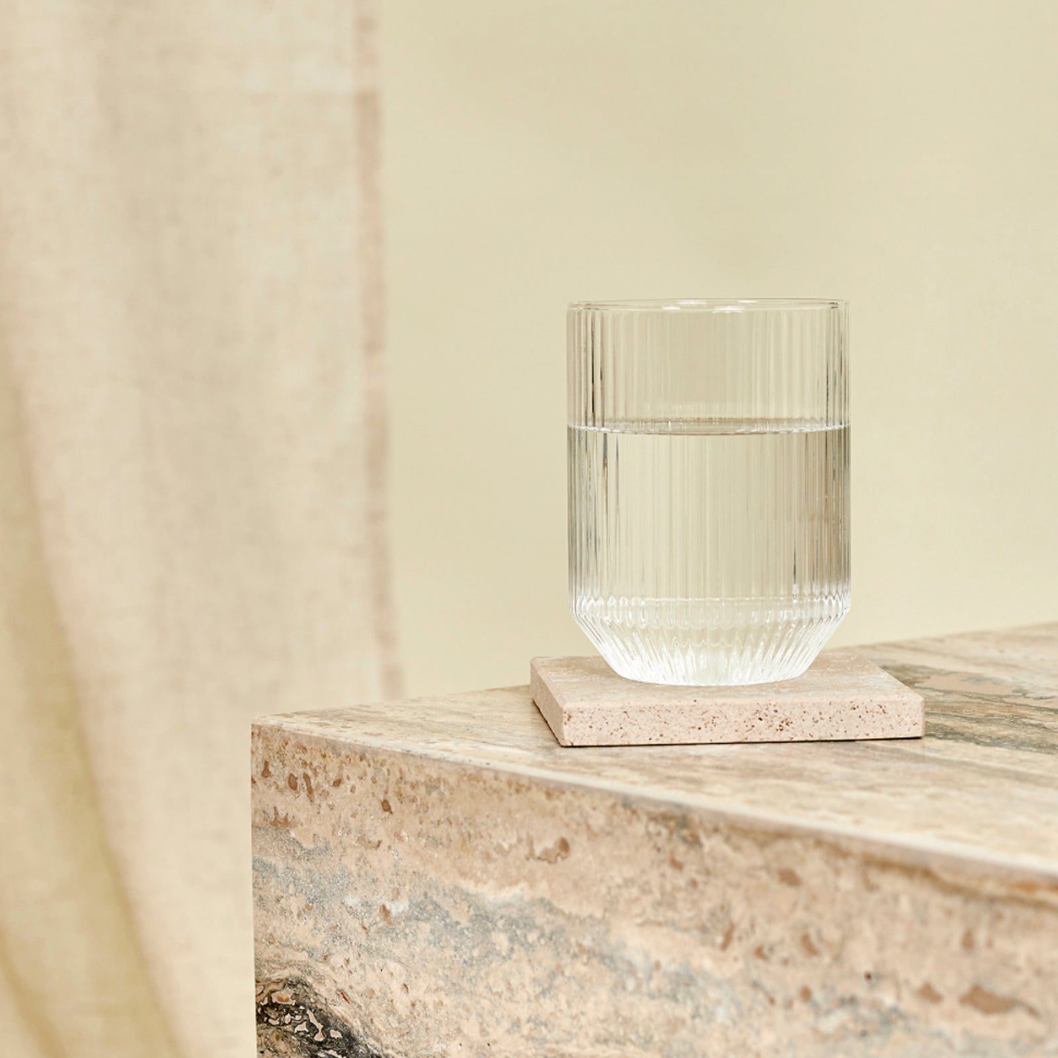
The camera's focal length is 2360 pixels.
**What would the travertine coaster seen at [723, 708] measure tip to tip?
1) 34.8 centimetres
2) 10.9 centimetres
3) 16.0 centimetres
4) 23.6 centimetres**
2

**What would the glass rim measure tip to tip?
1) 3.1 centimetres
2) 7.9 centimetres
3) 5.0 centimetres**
2

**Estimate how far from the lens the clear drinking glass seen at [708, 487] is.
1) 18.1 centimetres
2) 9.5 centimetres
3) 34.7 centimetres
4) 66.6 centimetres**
4

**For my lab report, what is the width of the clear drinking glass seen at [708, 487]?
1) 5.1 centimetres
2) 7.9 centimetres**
2

